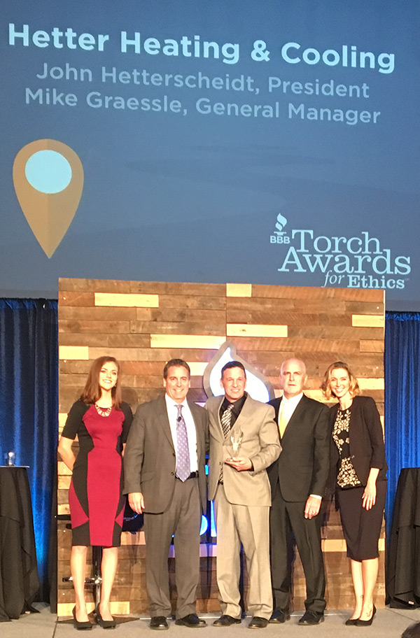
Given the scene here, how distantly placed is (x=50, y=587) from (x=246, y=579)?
135 cm

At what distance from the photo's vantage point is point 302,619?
4.85 m

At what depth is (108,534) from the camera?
4637mm

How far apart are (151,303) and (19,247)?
1.12 metres

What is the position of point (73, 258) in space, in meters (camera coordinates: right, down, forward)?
(-0.97, -0.43, 5.89)

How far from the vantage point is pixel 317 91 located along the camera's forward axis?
6227mm

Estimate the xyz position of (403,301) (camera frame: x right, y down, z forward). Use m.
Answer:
(1.46, -0.13, 6.29)

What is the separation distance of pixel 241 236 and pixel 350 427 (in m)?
1.81

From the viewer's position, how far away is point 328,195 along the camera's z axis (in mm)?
6254

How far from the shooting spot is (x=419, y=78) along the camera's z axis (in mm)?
6410

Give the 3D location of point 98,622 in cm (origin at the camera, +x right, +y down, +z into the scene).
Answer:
(-63, 172, 473)

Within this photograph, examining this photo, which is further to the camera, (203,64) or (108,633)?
(203,64)

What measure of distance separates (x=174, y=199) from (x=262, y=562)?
2.66 metres

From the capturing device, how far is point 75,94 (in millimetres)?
5918

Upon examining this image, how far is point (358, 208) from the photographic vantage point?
630 centimetres

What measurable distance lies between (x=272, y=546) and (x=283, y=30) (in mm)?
3713

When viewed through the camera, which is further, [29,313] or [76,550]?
[29,313]

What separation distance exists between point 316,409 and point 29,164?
8.72ft

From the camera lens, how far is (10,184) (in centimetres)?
583

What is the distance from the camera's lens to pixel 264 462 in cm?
483

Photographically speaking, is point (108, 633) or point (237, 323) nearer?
point (108, 633)
